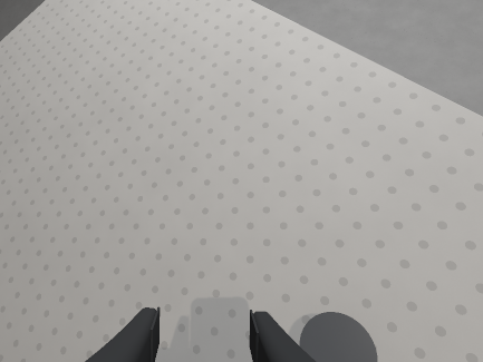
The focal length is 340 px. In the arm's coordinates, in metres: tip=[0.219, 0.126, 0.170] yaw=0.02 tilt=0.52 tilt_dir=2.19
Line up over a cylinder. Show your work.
Cylinder: at (341, 349)
Going straight down, the gripper lands at: (266, 323)
Error right in the picture ≈ 0.047 m
Error up in the picture ≈ -0.011 m
Picture right, in the arm's axes = (cos(yaw), sin(yaw)) = (cos(0.02), sin(0.02)) = (1.000, 0.020)
Picture up, in the arm's axes = (-sin(yaw), cos(yaw)) = (-0.020, 1.000)
Move = error right × picture right + error up × picture up = 0.047 × (1.000, 0.020) + (-0.011) × (-0.020, 1.000) = (0.047, -0.010) m
Goal = tip + move = (0.219, 0.126) + (0.047, -0.010) = (0.266, 0.116) m
Length of the move = √(0.047² + (-0.010)²) = 0.048 m
Lined up before the move (within 0.02 m)? 0.048 ≥ 0.02, so no
